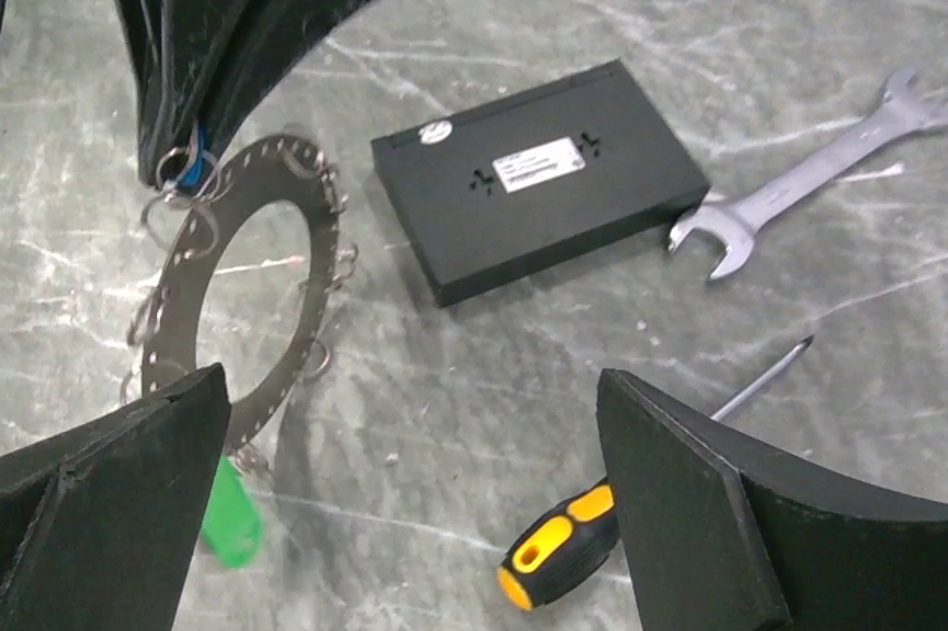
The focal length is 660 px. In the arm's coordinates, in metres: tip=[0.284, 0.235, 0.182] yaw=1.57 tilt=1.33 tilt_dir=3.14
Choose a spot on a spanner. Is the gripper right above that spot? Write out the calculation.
Spanner: pixel (734, 218)
Where the gripper would land: (423, 511)
Offset right in the image ≈ 0.169 m
Offset up in the image ≈ 0.154 m
Image right, in the arm's axes = (cos(yaw), sin(yaw)) = (cos(1.57), sin(1.57)) = (0.001, 1.000)
Image up, in the arm's axes = (-sin(yaw), cos(yaw)) = (-1.000, 0.001)
Move = offset right × image right + offset up × image up = 0.169 × (0.001, 1.000) + 0.154 × (-1.000, 0.001) = (-0.154, 0.169) m
Goal = tip + move = (0.284, 0.235) + (-0.154, 0.169) = (0.130, 0.404) m
Distance to move = √((-0.154)² + 0.169²) = 0.229 m
Lined up (within 0.02 m)? 0.229 ≥ 0.02, so no
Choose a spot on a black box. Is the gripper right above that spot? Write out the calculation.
Black box: pixel (547, 172)
Where the gripper would land: (423, 511)
Offset right in the image ≈ 0.065 m
Offset up in the image ≈ 0.171 m
Image right, in the arm's axes = (cos(yaw), sin(yaw)) = (cos(1.57), sin(1.57)) = (0.001, 1.000)
Image up, in the arm's axes = (-sin(yaw), cos(yaw)) = (-1.000, 0.001)
Move = offset right × image right + offset up × image up = 0.065 × (0.001, 1.000) + 0.171 × (-1.000, 0.001) = (-0.171, 0.065) m
Goal = tip + move = (0.284, 0.235) + (-0.171, 0.065) = (0.113, 0.300) m
Distance to move = √((-0.171)² + 0.065²) = 0.183 m
Lined up (within 0.02 m)? 0.183 ≥ 0.02, so no
